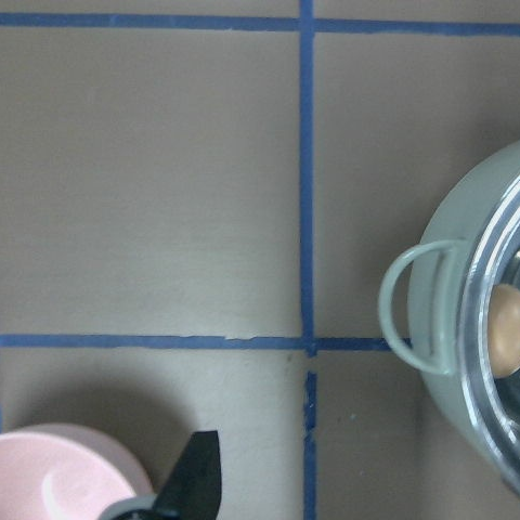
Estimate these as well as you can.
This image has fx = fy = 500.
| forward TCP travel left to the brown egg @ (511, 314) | 5.9 in |
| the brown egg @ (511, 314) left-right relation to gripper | right |
